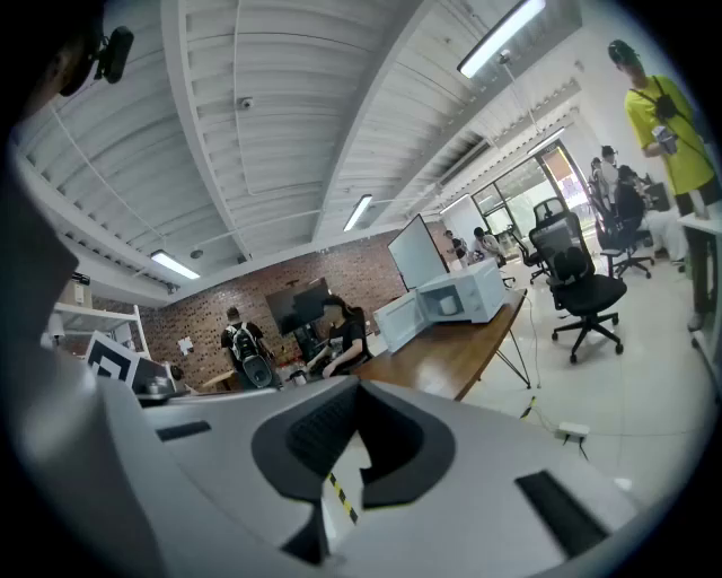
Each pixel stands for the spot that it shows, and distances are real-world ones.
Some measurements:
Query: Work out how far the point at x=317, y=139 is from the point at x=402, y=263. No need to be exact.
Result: 216 centimetres
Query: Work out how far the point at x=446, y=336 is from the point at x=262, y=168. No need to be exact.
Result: 244 centimetres
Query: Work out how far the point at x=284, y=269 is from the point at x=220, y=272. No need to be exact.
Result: 139 centimetres
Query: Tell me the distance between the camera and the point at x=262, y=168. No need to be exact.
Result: 160 centimetres
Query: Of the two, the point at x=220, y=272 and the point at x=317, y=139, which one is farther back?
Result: the point at x=220, y=272
